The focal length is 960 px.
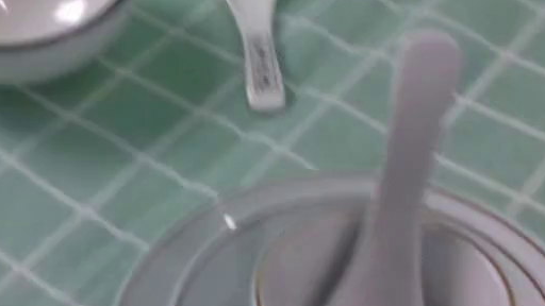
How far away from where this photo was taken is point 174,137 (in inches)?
17.61

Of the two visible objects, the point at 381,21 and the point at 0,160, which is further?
the point at 381,21

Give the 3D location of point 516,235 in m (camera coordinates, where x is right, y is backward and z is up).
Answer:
(0.096, -0.394, -0.033)

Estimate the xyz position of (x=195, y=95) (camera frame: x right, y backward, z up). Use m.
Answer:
(-0.037, -0.466, 0.028)

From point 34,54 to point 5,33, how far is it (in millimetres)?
57

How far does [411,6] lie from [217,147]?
0.14 m

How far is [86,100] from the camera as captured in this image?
46.2cm

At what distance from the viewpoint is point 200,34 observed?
0.49 metres

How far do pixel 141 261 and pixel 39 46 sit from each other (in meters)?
0.11

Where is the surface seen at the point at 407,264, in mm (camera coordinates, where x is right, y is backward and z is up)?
(42, -307, -35)

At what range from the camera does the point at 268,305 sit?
304mm

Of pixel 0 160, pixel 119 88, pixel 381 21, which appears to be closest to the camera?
pixel 0 160

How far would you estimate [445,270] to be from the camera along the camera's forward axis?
0.31 metres

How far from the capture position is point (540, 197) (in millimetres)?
432

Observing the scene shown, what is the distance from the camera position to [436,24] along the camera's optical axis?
502mm

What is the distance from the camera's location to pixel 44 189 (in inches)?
16.68

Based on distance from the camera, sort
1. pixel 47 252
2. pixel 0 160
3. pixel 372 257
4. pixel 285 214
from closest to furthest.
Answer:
pixel 372 257 → pixel 285 214 → pixel 47 252 → pixel 0 160

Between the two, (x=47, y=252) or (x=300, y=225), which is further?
(x=47, y=252)

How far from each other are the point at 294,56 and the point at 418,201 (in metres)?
0.20

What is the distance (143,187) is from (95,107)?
5.7 centimetres

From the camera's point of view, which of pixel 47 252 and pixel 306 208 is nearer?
pixel 306 208

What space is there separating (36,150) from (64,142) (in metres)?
0.01

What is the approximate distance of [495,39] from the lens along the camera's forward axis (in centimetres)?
49.7
